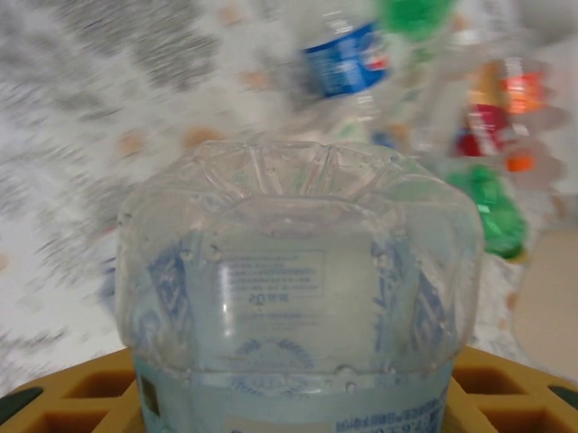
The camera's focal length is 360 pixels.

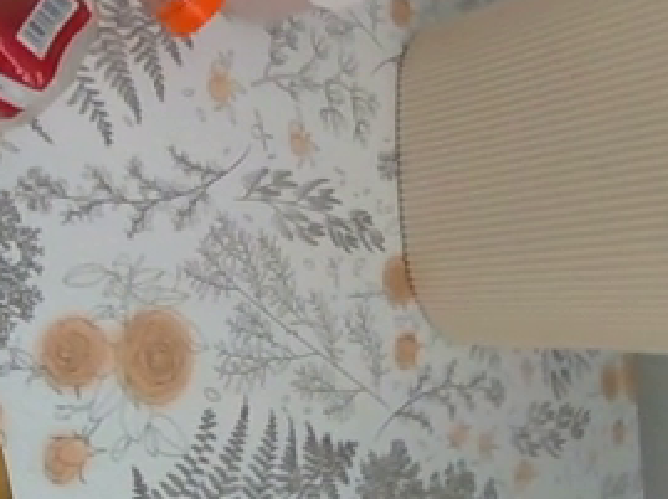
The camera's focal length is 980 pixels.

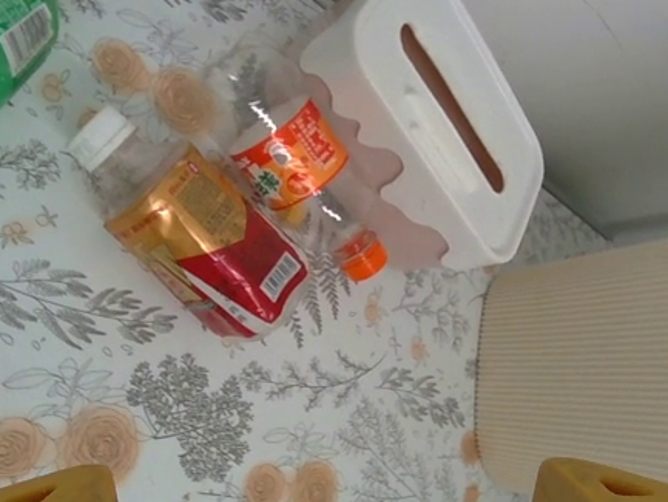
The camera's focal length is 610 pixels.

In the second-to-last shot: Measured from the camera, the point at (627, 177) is 46.3 centimeters away.
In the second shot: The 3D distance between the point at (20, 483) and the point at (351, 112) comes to 26.3 centimeters.
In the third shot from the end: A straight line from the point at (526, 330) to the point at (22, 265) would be 61.4 centimeters long.
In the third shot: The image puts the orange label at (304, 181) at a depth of 33.8 centimeters.
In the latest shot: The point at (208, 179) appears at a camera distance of 28.8 centimeters.
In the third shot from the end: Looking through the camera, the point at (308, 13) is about 29.3 centimeters away.
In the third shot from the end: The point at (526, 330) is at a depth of 52.0 centimeters.
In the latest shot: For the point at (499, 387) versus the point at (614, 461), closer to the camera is the point at (614, 461).
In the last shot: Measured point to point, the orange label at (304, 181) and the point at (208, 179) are 6.6 centimeters apart.
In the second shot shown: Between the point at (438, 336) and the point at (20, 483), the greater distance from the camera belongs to the point at (438, 336).
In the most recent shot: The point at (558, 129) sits 64.4 centimeters from the camera.
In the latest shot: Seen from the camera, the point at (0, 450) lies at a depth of 25.9 centimeters.
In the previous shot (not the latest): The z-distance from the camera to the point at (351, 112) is 54.0 centimeters.
